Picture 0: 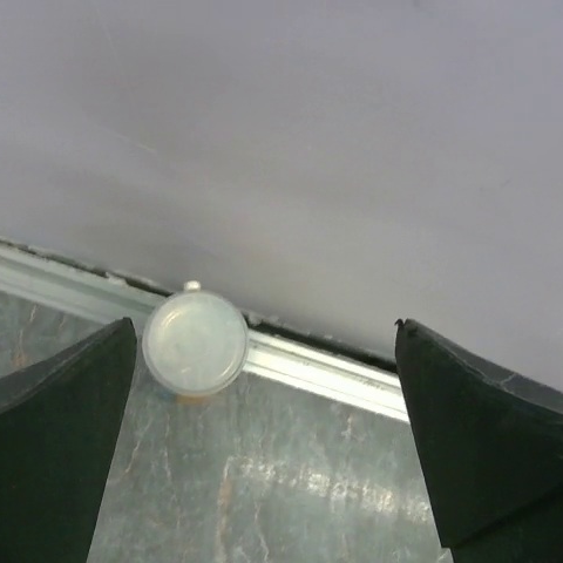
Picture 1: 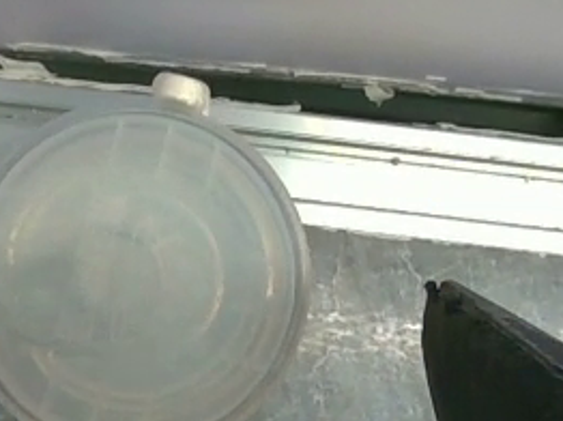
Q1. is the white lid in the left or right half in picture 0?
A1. Left

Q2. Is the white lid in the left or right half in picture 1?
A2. Left

